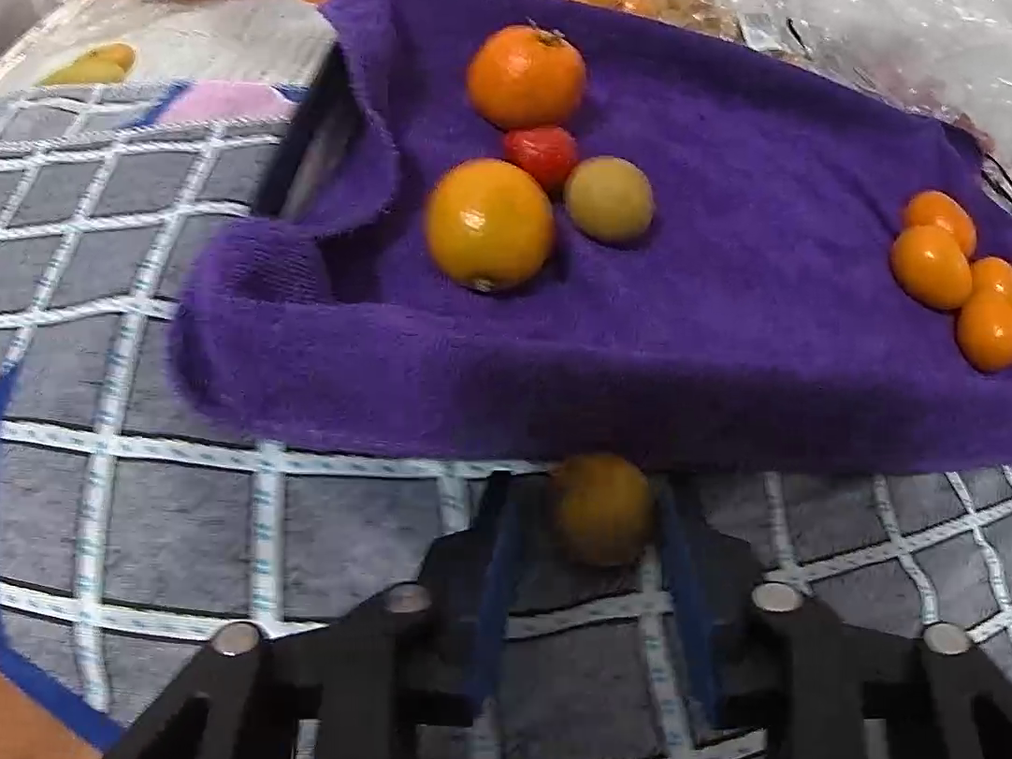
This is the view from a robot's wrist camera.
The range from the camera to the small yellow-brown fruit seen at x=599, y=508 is 0.11 metres.
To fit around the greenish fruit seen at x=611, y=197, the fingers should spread 0.03 metres.
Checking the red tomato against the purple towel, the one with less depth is the red tomato.
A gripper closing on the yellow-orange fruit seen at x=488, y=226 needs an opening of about 0.03 metres.
